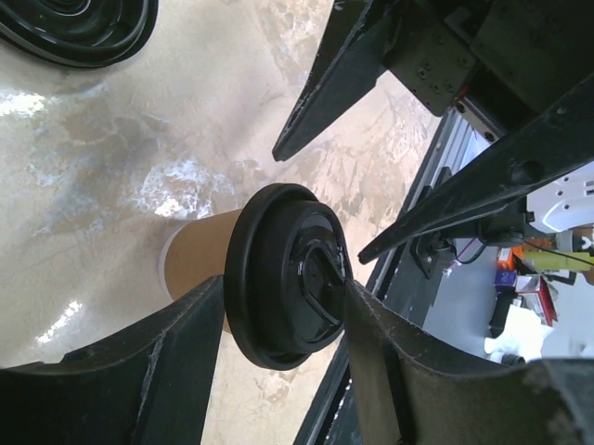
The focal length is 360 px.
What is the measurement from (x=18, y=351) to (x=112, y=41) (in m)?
0.164

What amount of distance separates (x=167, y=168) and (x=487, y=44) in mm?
193

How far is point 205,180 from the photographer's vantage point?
26.1cm

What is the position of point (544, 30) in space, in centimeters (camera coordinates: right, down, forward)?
(7.6, -6.2, 11.3)

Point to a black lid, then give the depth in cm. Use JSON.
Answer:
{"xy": [288, 273], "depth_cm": 14.8}

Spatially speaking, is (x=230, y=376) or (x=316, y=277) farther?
(x=230, y=376)

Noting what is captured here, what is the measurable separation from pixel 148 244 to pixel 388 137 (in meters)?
0.352

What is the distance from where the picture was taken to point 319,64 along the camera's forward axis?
15.3 cm

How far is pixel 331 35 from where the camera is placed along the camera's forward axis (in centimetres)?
14.7

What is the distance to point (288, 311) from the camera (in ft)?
0.479

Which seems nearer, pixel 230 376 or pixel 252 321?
pixel 252 321

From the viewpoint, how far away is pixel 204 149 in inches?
10.28

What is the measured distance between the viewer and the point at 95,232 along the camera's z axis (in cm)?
20.4

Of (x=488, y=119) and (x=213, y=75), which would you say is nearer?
(x=488, y=119)

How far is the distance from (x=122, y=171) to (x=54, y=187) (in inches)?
1.48

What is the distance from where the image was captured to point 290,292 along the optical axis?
150mm

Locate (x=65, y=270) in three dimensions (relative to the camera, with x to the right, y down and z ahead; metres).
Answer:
(-0.128, 0.024, 0.192)

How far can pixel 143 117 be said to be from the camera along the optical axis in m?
0.228
